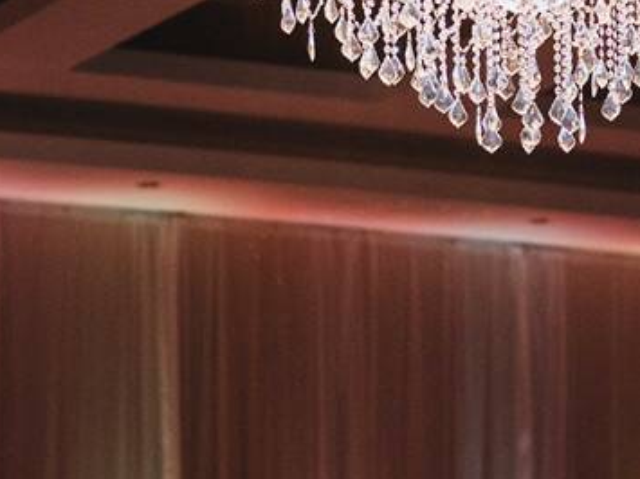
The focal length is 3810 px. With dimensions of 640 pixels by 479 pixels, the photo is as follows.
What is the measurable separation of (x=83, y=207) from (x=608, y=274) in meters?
2.92

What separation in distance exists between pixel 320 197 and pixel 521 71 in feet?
23.5

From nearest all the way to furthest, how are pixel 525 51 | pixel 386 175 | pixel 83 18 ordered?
pixel 525 51 < pixel 83 18 < pixel 386 175

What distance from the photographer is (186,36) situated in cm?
1440

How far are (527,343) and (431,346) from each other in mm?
535

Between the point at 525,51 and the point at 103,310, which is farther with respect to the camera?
the point at 103,310

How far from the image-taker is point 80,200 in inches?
657

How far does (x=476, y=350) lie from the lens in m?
18.0

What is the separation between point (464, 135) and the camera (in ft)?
53.4

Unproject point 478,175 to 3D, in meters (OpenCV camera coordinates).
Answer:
(0.68, -0.28, 16.46)

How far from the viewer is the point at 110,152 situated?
609 inches

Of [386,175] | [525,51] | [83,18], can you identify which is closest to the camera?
[525,51]

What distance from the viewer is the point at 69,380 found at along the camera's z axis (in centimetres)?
1675

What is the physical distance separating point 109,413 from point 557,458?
7.90 feet

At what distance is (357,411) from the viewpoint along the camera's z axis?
57.3ft

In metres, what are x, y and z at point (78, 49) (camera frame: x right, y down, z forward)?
(-0.88, -0.69, 13.88)

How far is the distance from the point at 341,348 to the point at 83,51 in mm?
3926

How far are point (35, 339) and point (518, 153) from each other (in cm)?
227

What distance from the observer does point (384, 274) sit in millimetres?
17734

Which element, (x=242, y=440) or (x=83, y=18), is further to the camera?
(x=242, y=440)

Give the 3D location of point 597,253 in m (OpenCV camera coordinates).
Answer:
(1.34, 0.07, 18.46)

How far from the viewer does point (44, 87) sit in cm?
1490

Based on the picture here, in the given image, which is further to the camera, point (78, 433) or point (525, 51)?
point (78, 433)
